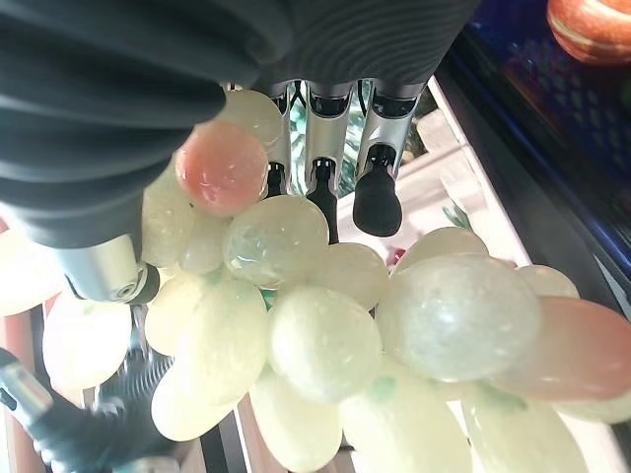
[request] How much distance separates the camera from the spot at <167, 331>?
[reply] 10.8 centimeters or so.
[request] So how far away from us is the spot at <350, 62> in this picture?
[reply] Estimated at 8.3 centimeters.
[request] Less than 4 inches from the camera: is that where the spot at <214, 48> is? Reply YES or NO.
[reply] YES
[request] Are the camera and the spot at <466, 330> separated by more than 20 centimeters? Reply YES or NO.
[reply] NO
